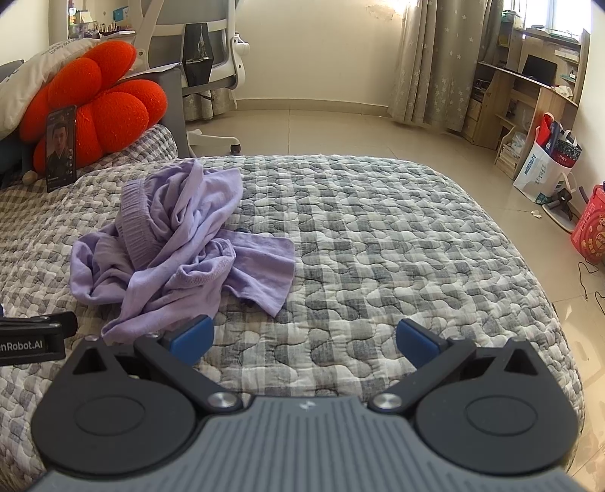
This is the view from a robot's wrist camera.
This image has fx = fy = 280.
The depth of the office chair at (204,56) is 84cm.
Seen from the camera, the point at (311,241) lies at a depth of 27cm.
Judging by eye, the point at (195,29) is 73cm from the camera.
